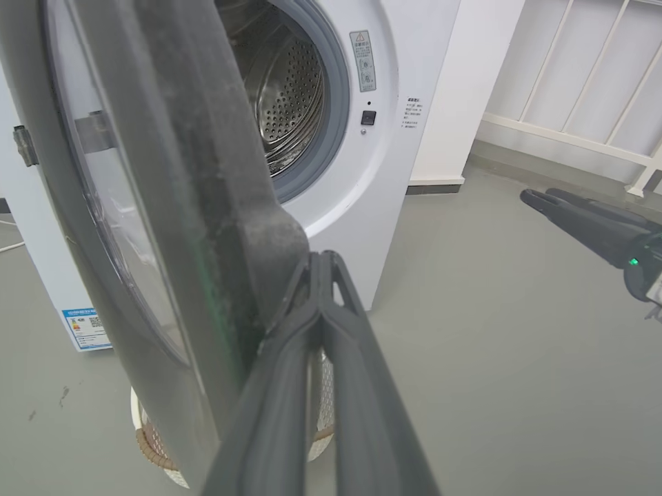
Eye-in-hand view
[request] How far would I have to move to get from the white railing at pixel (587, 138) to the surface at (496, 366) in a straight line? Give it in inches. Number only.
[reply] 54.8
[request] How far would I have to move to get from the surface at (512, 386) to the surface at (583, 153) in a straight line? Give it in inches. Number only.
[reply] 56.4
[request] How far would I have to move to get from the surface at (9, 157) to the surface at (454, 399) in a straight line? Give it in inches. Number only.
[reply] 32.0
[request] How far would I have to move to get from the surface at (592, 158) to the surface at (428, 79) in a straight line? Give it in inches. Number only.
[reply] 62.0
[request] Estimate the distance from the camera to the surface at (454, 399). Give it in inches. Number only.
[reply] 26.8
